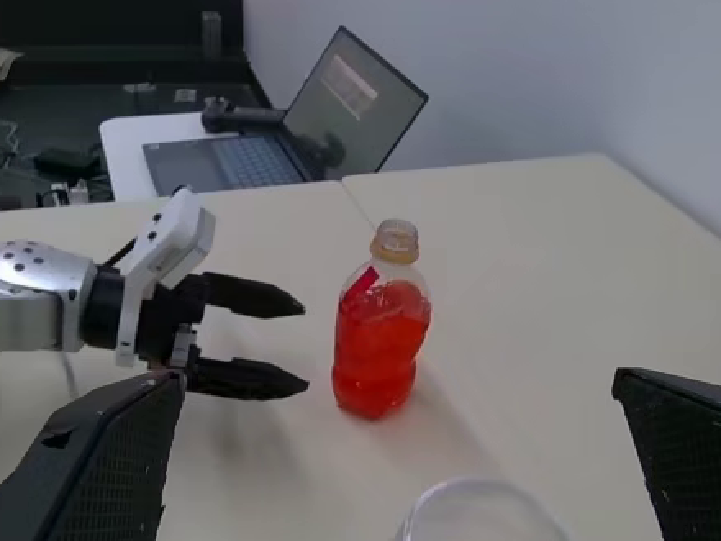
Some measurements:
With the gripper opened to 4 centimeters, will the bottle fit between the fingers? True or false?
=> False
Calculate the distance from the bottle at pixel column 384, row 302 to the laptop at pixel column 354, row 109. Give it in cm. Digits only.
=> 69.4
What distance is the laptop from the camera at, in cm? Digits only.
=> 102.9
